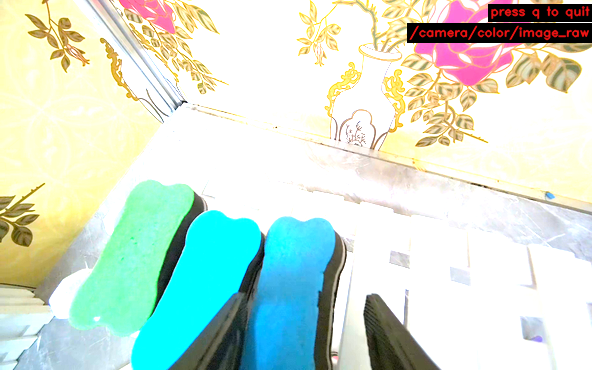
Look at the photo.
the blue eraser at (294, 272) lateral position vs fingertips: Left 4 mm.
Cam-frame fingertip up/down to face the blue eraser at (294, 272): Up.
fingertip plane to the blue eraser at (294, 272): 7 mm.
